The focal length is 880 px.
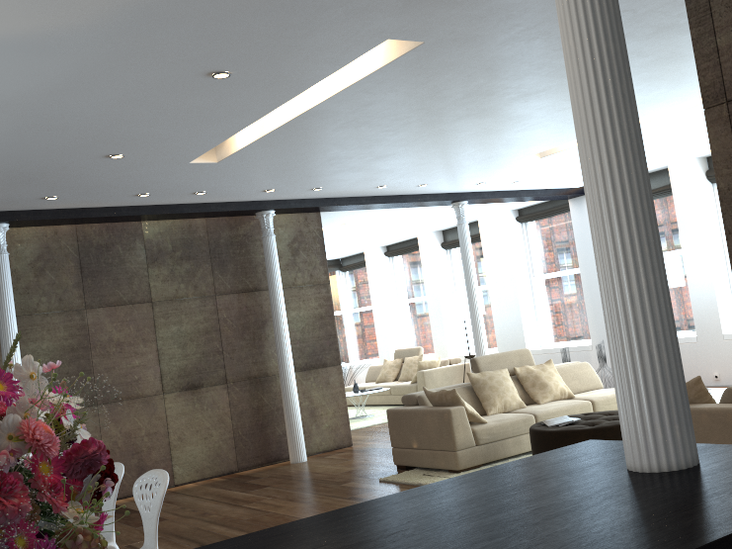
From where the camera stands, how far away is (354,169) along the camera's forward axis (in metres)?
8.87

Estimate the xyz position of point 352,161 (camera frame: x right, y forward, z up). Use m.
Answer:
(-0.13, 8.45, 1.09)

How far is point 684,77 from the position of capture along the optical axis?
22.8ft

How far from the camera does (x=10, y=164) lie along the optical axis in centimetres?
664

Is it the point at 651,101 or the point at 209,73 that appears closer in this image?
the point at 209,73

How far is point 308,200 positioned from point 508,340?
18.6 feet

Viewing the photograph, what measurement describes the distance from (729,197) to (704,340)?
888 centimetres

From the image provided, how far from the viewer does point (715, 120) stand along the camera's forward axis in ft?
10.9

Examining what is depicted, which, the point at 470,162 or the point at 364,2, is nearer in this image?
the point at 364,2

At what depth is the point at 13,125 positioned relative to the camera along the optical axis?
18.4 feet

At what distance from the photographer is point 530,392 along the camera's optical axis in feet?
29.2

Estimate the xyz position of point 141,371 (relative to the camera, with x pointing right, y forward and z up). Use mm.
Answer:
(-2402, 9384, -1036)

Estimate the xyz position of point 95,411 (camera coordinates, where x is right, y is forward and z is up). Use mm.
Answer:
(-2801, 9066, -1420)

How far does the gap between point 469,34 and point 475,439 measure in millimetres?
4002

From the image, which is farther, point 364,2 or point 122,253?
point 122,253

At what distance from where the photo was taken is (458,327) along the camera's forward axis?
16208 mm

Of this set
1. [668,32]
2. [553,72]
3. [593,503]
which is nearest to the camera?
[593,503]

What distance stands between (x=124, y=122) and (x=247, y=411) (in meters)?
4.83

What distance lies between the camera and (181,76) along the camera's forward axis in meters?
5.12

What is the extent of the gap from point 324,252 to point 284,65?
572 centimetres

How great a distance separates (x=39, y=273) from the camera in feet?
29.3

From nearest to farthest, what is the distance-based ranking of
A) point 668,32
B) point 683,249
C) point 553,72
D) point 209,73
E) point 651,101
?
point 209,73
point 668,32
point 553,72
point 651,101
point 683,249

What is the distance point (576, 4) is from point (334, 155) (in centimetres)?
587
